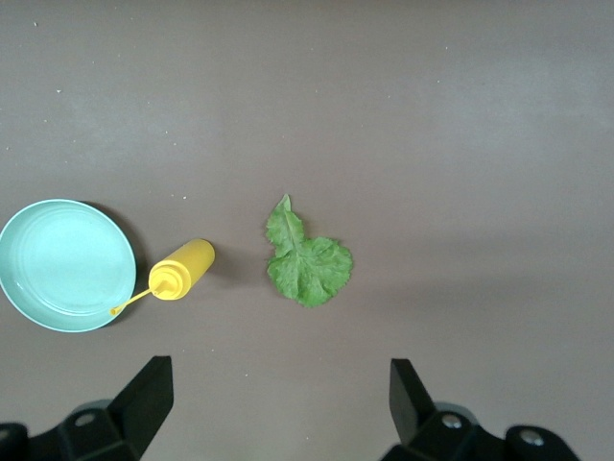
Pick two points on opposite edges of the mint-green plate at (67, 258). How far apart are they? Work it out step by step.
Physical size ≈ 19.7 cm
Opposite edges: (68, 200), (68, 331)
Size in the image = 331 - 200 = 131 px
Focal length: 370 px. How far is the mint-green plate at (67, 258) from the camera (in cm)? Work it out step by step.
Distance from the camera = focal length · physical size / size in the image = 370 · 19.7 / 131 = 55.6 cm
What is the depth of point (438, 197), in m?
0.55
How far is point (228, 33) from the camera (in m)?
0.50
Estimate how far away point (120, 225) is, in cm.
54.6
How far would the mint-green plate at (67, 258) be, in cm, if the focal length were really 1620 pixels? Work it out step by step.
Distance from the camera = focal length · physical size / size in the image = 1620 · 19.7 / 131 = 243.6 cm
